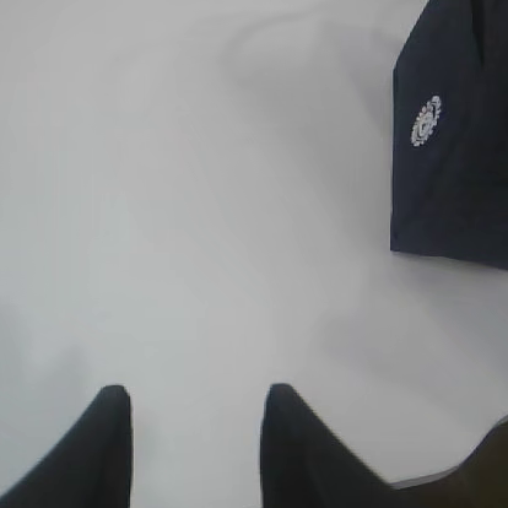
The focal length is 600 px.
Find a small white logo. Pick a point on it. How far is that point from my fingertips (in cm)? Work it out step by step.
Where the fingertips would meet: pixel (197, 446), depth ≈ 12.0 cm
Small white logo: pixel (426, 122), depth ≈ 38.9 cm
Forward = object depth - fingertip depth = 38.9 - 12.0 = 26.9 cm
Right of the fingertips ≈ 15.2 cm
Down from the fingertips ≈ -12.9 cm
Total distance = √(forward² + right² + down²) = √(26.9² + 15.2² + (-12.9)²) = 33.5 cm
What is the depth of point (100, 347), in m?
0.395
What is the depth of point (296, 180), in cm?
47.8
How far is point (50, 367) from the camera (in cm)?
38.9
